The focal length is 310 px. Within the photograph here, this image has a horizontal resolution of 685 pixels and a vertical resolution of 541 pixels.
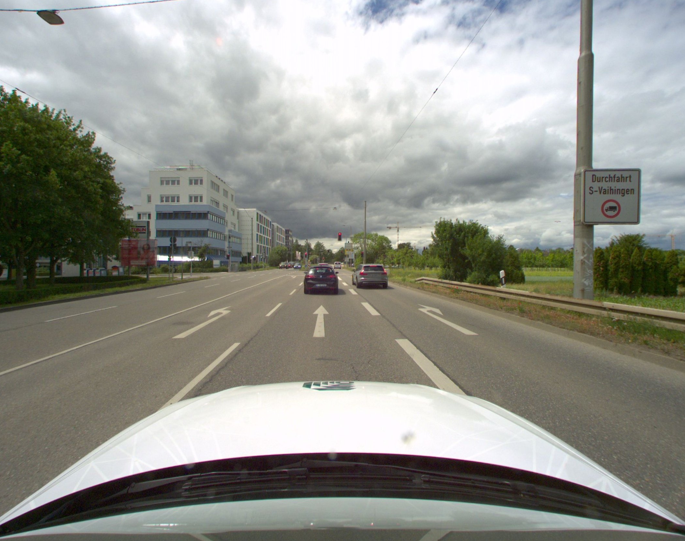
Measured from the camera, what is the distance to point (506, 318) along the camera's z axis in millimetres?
8491

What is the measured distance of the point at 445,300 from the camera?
41.0ft

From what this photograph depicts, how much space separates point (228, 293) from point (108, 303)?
5047 mm

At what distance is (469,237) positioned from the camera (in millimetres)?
12908

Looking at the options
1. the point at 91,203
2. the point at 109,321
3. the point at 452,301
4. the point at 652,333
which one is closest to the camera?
the point at 652,333

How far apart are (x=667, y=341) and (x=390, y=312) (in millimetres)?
5759

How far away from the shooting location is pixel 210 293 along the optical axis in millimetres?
15974

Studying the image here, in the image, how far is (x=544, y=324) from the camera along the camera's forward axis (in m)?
7.25

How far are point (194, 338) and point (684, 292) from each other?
37.2 meters

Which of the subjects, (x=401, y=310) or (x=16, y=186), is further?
(x=16, y=186)

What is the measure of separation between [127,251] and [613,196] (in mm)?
40408

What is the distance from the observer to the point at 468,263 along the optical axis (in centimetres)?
1541

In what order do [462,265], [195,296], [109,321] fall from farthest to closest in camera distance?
[462,265], [195,296], [109,321]

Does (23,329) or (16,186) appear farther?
(16,186)

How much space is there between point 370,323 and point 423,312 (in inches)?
91.4

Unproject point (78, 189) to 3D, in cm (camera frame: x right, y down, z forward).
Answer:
(-1765, -530, 1981)

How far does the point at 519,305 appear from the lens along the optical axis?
28.6 feet

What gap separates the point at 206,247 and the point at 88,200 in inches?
1468

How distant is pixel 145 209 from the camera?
210 feet

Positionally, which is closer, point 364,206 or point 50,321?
point 50,321

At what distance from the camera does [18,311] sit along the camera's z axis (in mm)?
10473

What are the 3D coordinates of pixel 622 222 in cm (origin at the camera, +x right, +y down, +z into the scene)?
(654, -111, 776)

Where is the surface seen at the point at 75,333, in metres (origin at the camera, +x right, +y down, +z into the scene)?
(-6.10, 1.42, 6.84)
